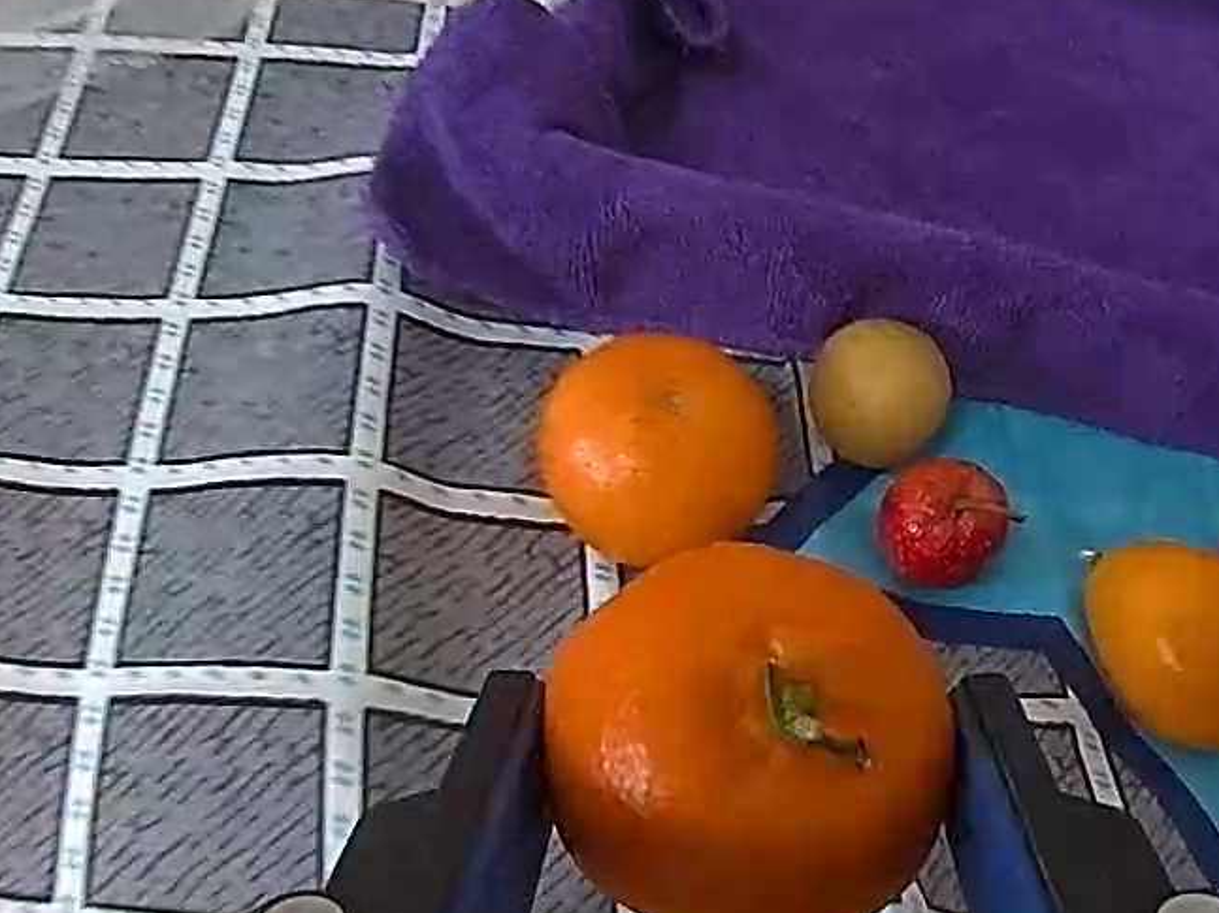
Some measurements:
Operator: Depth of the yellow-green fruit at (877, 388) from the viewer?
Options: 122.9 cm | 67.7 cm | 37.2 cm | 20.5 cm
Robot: 20.5 cm
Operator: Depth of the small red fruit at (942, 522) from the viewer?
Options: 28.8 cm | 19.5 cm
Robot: 19.5 cm
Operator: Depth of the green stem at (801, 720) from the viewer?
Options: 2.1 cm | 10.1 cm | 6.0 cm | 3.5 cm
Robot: 10.1 cm
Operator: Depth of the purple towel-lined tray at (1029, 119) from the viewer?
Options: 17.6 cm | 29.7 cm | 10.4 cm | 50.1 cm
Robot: 29.7 cm
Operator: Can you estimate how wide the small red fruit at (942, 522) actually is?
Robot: 2.3 cm.
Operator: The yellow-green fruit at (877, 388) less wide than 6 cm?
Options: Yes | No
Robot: Yes
